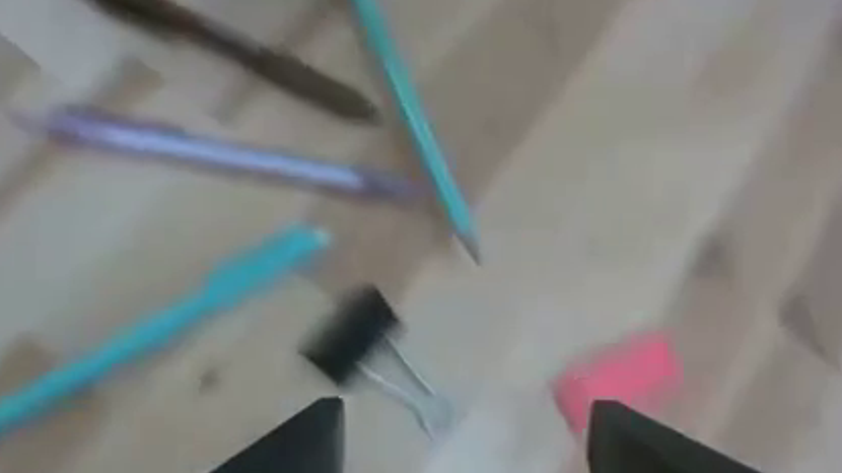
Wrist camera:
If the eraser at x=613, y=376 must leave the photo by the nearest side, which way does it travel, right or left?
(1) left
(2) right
2
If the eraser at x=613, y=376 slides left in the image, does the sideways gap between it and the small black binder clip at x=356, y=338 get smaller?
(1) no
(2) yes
2
